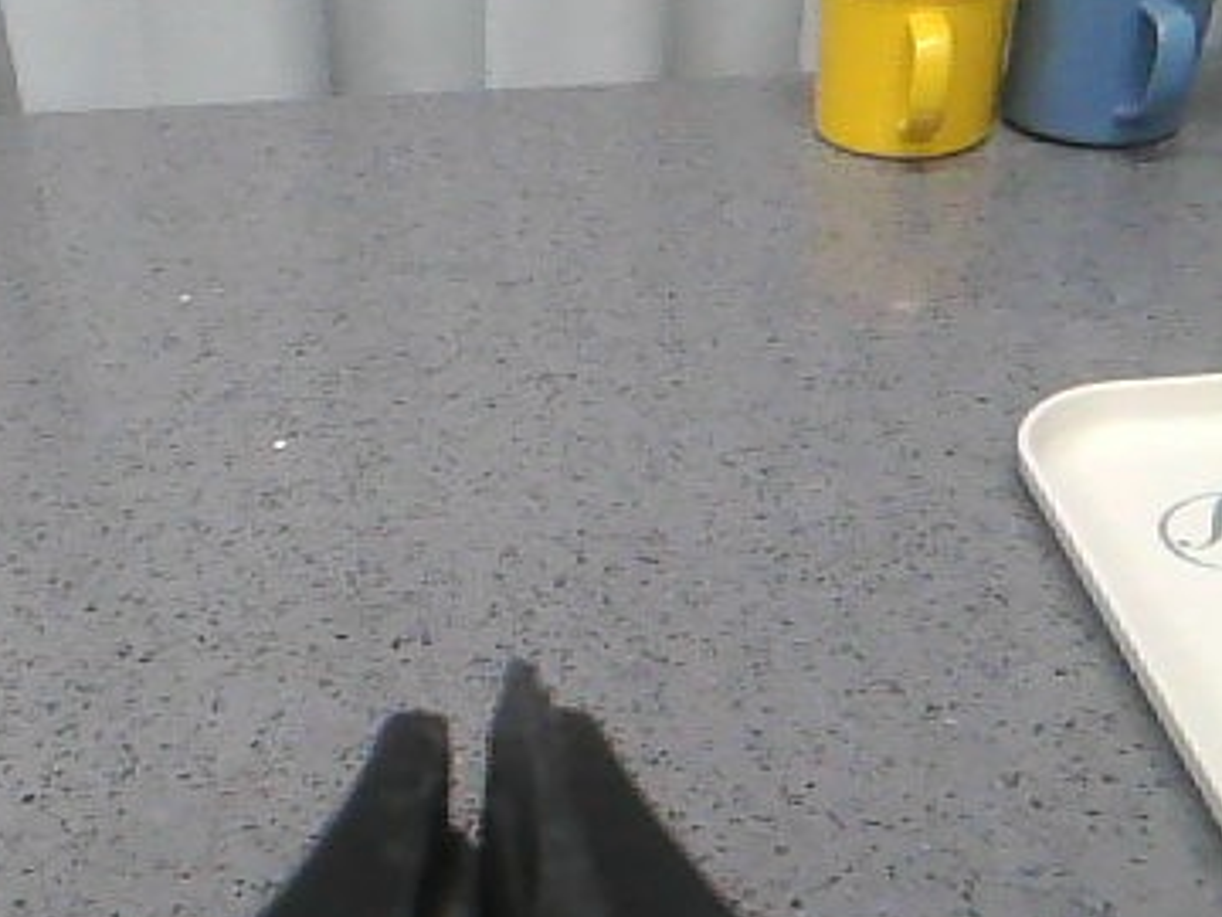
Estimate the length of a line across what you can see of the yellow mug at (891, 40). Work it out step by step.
Physical size ≈ 6.5 cm
Edge pixels: (823, 40), (1006, 40)
Size in the image = 1006 - 823 = 183 px
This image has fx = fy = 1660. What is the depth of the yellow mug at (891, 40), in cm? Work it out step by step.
Distance from the camera = focal length × physical size / size in the image = 1660 × 6.5 / 183 = 59.0 cm
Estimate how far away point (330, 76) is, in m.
0.717
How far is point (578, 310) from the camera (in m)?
0.532
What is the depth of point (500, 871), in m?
0.112
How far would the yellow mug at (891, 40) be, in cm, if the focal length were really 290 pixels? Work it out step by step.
Distance from the camera = focal length × physical size / size in the image = 290 × 6.5 / 183 = 10.3 cm
